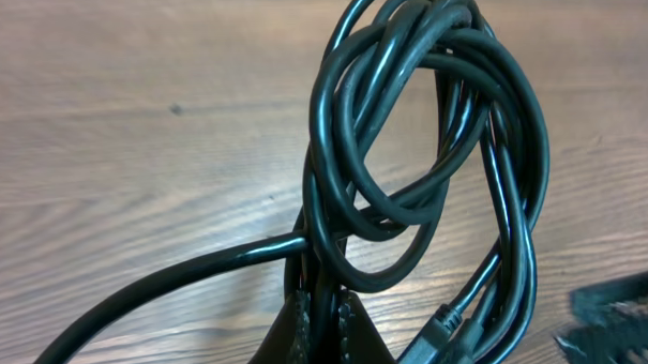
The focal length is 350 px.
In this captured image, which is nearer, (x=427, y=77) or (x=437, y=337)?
(x=437, y=337)

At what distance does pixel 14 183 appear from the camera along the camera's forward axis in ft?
0.994

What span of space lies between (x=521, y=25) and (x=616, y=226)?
312 mm

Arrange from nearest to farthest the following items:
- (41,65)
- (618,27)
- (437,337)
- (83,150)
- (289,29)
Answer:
1. (437,337)
2. (83,150)
3. (41,65)
4. (289,29)
5. (618,27)

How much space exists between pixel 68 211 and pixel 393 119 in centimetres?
33.4

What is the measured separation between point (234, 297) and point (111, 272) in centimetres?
10.3

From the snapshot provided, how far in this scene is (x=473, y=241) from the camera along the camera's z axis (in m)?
0.364

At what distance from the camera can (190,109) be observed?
14.19 inches

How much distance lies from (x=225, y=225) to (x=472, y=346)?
0.257 meters

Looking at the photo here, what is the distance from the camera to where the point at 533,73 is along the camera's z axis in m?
0.479

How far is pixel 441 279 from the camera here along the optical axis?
341 mm

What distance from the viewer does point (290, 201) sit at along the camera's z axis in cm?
34.3

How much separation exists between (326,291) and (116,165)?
0.308 m

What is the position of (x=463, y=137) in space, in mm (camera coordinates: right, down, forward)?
(43, -14, 107)

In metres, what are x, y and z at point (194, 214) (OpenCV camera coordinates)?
(-0.119, 0.030, 0.321)

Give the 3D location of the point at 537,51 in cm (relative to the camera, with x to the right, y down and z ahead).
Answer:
(31.0, -18.9, 49.7)

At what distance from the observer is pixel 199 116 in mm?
360

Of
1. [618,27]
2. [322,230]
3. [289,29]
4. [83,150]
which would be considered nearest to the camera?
[322,230]

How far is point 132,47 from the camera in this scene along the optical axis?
0.375 meters

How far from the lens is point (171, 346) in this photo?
27.9cm

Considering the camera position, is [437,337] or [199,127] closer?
[437,337]

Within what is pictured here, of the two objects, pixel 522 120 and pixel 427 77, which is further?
pixel 427 77

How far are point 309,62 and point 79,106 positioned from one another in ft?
0.789
